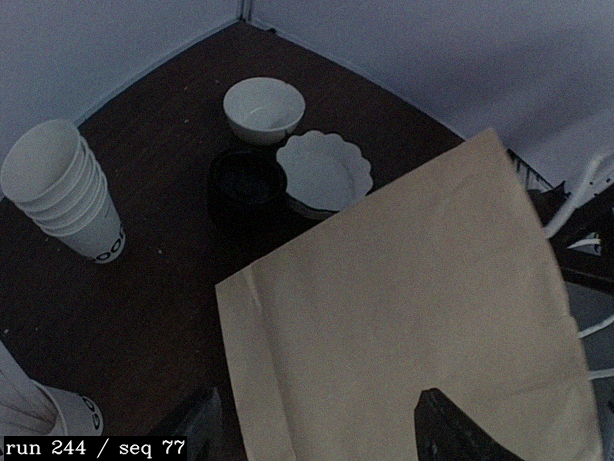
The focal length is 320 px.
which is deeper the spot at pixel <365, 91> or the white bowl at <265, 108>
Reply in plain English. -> The spot at pixel <365, 91>, I'd say.
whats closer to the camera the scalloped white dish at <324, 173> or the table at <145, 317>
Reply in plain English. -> The table is the nearer one.
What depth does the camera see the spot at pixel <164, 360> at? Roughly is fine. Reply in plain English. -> 13 inches or so.
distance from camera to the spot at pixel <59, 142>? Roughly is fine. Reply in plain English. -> The spot at pixel <59, 142> sits about 9 inches away.
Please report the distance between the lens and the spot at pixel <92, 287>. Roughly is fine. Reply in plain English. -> About 13 inches from the camera.
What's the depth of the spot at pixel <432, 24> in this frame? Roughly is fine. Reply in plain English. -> I'd estimate 20 inches.
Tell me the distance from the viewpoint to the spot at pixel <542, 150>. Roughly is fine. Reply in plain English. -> Close to 22 inches.
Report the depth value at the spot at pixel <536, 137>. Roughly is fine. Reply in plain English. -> It's 22 inches away.
